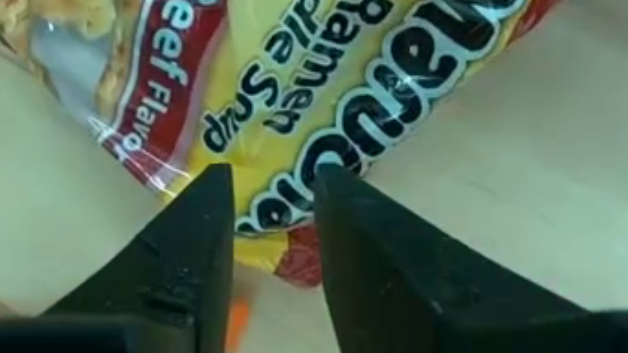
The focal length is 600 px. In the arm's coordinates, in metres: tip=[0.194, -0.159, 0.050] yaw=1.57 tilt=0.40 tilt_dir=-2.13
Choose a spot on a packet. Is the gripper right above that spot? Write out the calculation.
Packet: at (252, 6)
Spot straight below the gripper: (310, 173)
Gap right in the picture ≈ -0.012 m
Gap up in the picture ≈ 0.034 m
Picture right, in the arm's axes = (cos(yaw), sin(yaw)) = (cos(1.57), sin(1.57)) = (0.001, 1.000)
Picture up, in the arm's axes = (-sin(yaw), cos(yaw)) = (-1.000, 0.001)
Move = gap right × picture right + gap up × picture up = -0.012 × (0.001, 1.000) + 0.034 × (-1.000, 0.001) = (-0.034, -0.012) m
New position = tip + move = (0.194, -0.159) + (-0.034, -0.012) = (0.160, -0.171) m
Distance to move = √((-0.034)² + (-0.012)²) = 0.036 m
Lined up (within 0.02 m)? 0.036 ≥ 0.02, so no
